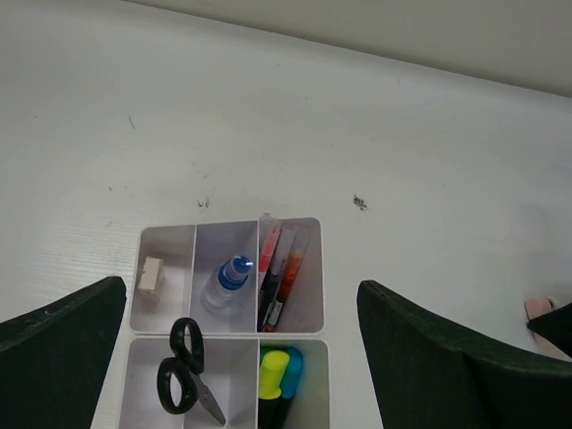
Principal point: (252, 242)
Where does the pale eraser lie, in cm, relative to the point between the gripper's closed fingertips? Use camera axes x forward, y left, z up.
18.8, 8.4, -1.7
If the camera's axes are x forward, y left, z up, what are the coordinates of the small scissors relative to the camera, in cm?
26.2, 4.6, -8.4
